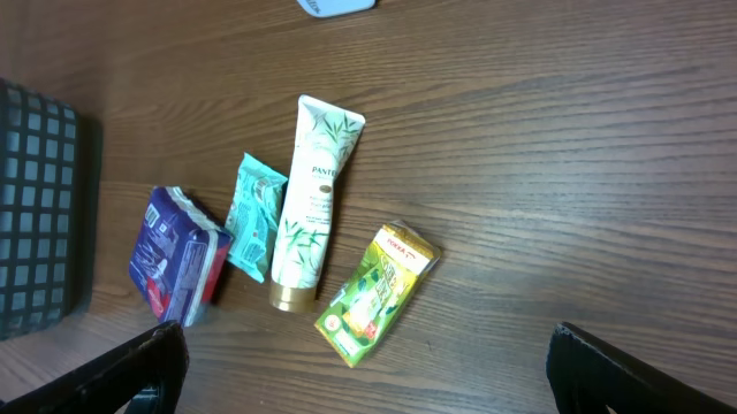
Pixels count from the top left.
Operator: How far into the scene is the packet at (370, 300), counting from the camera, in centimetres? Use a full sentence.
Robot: In this image, the depth of the packet at (370, 300) is roughly 33.9 cm.
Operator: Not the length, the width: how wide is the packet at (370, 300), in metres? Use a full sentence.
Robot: A gripper closing on the packet at (370, 300) needs an opening of about 0.056 m.
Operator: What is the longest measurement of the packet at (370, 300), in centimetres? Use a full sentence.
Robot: End to end, the packet at (370, 300) spans about 13.2 cm.
